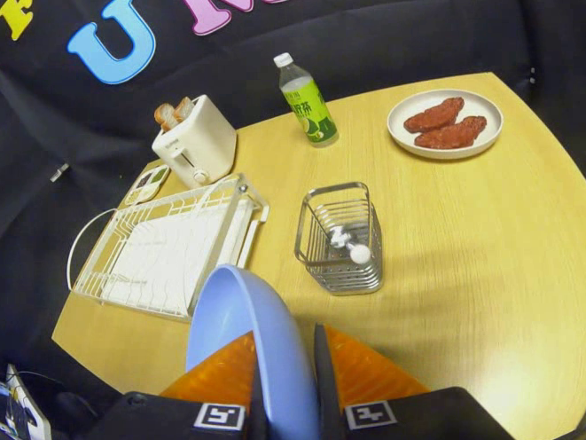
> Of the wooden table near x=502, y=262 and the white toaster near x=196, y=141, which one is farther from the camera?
the white toaster
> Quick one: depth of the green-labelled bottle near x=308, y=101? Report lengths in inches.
17.5 inches
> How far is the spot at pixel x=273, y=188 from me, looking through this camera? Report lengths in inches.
20.2 inches
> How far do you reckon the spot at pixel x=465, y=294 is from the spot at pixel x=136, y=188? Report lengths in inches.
33.0 inches
